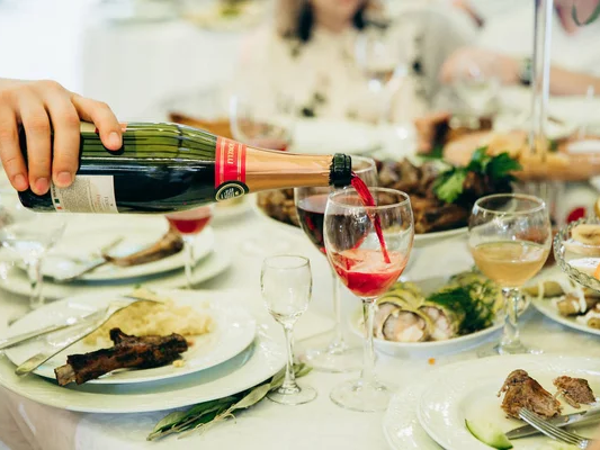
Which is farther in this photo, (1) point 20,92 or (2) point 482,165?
(2) point 482,165

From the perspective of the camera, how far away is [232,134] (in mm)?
1937

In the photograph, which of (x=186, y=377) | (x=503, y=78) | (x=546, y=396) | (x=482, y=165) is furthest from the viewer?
(x=503, y=78)

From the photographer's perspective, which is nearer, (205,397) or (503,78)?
(205,397)

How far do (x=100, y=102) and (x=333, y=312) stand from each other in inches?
20.4

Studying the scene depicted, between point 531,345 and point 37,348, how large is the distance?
2.28ft

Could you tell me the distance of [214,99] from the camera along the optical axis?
3.82 metres

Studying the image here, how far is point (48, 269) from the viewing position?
4.64 ft

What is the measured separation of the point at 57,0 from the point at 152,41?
12.1 feet

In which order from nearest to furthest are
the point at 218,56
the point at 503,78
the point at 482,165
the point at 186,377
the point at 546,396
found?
the point at 546,396 < the point at 186,377 < the point at 482,165 < the point at 503,78 < the point at 218,56

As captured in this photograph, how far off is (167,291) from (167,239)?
0.23 m

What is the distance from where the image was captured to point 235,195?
1.10 m

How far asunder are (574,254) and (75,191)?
2.20 ft

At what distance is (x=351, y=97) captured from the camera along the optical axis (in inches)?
126

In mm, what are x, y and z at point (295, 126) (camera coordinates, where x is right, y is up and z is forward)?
(-14, 298, 2360)

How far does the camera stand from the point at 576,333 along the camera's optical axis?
3.77 ft

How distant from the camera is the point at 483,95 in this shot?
7.18ft

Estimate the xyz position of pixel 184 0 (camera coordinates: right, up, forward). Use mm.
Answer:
(-755, 1461, 5057)

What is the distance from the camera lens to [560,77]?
2.90 metres

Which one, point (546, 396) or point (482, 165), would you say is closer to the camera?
point (546, 396)

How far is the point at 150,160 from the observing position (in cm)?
105

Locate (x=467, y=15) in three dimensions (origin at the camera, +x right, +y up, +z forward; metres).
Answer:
(0.77, 0.97, 3.61)

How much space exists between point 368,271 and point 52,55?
612 cm
